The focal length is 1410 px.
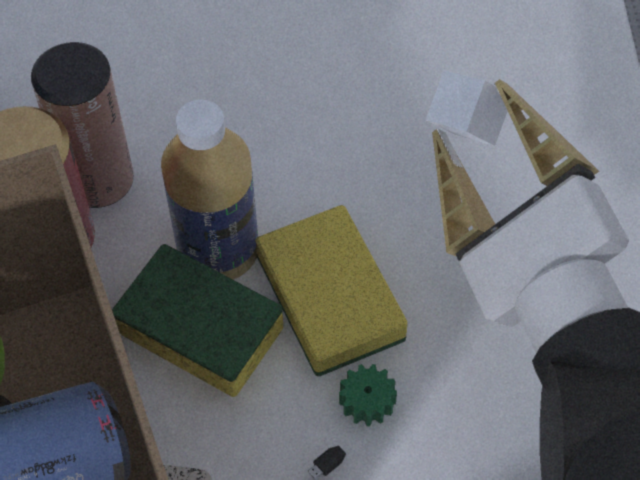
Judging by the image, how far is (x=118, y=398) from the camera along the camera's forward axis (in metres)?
0.954

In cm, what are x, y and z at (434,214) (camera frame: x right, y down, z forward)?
(8.4, -1.9, 103.3)

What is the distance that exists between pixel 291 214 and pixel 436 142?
0.483 feet

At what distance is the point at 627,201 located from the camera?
1037mm

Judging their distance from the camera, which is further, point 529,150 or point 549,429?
point 529,150

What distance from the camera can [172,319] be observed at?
955 mm

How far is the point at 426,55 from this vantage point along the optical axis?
1.109 m

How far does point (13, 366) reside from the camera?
967 millimetres

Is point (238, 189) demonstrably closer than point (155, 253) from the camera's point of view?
Yes

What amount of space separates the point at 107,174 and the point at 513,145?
304 mm

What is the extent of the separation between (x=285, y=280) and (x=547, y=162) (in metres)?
0.203

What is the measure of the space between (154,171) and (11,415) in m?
0.287

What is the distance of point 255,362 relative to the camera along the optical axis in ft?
3.150

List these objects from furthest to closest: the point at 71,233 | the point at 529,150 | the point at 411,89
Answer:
the point at 411,89 → the point at 71,233 → the point at 529,150

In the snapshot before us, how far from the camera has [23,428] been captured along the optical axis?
2.660 feet

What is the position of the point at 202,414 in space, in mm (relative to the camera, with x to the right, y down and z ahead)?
(-79, 118, 952)

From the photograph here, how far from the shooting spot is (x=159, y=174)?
105.3 cm
